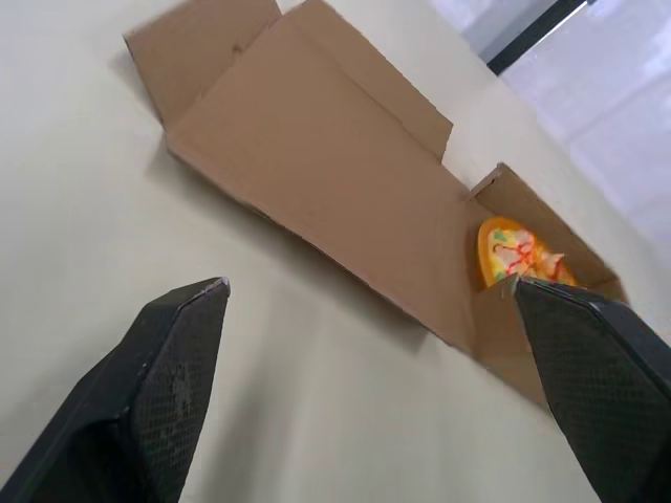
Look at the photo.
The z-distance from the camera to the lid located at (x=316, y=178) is 22 cm.
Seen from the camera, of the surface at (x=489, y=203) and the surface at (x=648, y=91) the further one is the surface at (x=648, y=91).
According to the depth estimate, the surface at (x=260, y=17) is 27 cm from the camera.
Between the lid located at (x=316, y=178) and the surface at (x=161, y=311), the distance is 16 cm.
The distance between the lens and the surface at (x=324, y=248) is 19 cm.
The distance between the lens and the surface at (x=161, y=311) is 7 cm.
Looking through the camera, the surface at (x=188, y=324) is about 7 cm away.
